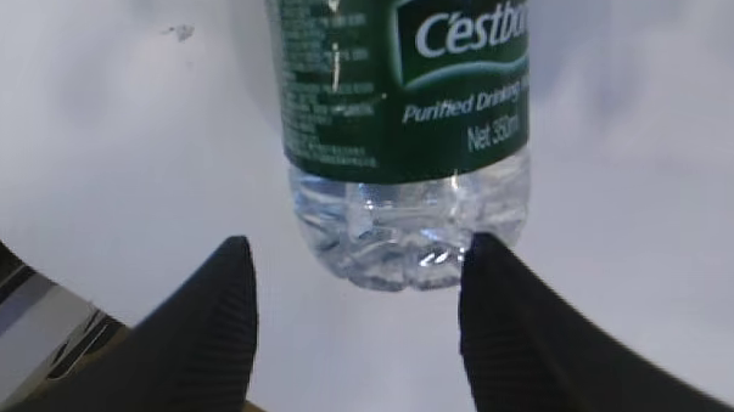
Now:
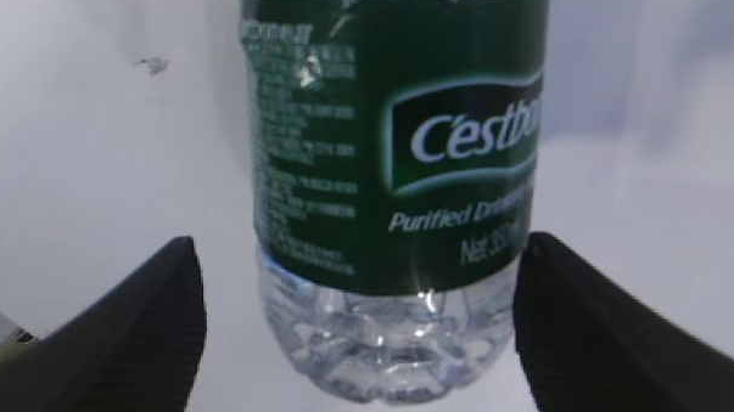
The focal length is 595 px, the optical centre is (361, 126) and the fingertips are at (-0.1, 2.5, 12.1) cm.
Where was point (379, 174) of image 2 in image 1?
[390, 72]
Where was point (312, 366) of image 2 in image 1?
[351, 270]
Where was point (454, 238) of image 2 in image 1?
[461, 127]
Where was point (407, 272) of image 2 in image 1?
[422, 159]
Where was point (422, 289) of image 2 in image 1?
[437, 175]
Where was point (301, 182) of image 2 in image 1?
[324, 90]
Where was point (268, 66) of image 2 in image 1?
out of view
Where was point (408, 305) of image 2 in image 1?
[426, 192]
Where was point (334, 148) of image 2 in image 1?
[350, 54]
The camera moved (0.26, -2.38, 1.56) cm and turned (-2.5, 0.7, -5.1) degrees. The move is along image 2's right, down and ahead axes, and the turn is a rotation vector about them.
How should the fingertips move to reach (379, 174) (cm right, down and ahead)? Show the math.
Match in image 1: (390, 72)
Lens distortion: small
With the camera's turn undone = (390, 72) rotated by (2.5, -0.7, 5.1) degrees = (389, 48)
Parallax in y = 48 - 174 = -126 px
Pixels from centre = 48 - 126 = -78 px
Depth = (focal length × move down - pixels from centre × move ahead) / parallax = (595 × (-2.38) - (-78) × 1.56) / (-126) = (-1416.1 - (-121.68)) / (-126) = -1294.42 / (-126) = 10.3 cm
Right of the camera = (x - centre x) × depth / focal length = (379 - 361) × 10.3 / 595 = 0.3 cm
Down from the camera = (y - centre y) × depth / focal length = (174 - 126) × 10.3 / 595 = 0.8 cm
From the fingertips = (right, down, depth) - fingertips = (0.3, 0.8, 10.3) - (-0.1, 2.5, 12.1) = (0.4, -1.7, -1.8) cm
Would closing now pinch that exact spot? no
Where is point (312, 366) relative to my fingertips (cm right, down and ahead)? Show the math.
Match in image 1: (351, 270)
Lens distortion: small
With the camera's turn undone = (351, 270) rotated by (2.5, -0.7, 5.1) degrees = (332, 241)
Parallax in y = 241 - 366 = -125 px
Pixels from centre = 241 - 126 = 115 px
Depth = (focal length × move down - pixels from centre × move ahead) / parallax = (595 × (-2.38) - 115 × 1.56) / (-125) = (-1416.1 - 179.4) / (-125) = -1595.5 / (-125) = 12.8 cm
Right of the camera = (x - centre x) × depth / focal length = (312 - 361) × 12.8 / 595 = -1.1 cm
Down from the camera = (y - centre y) × depth / focal length = (366 - 126) × 12.8 / 595 = 5.2 cm
From the fingertips = (right, down, depth) - fingertips = (-1.1, 5.2, 12.8) - (-0.1, 2.5, 12.1) = (-1.0, 2.7, 0.7) cm
Would closing now pinch that exact spot? no
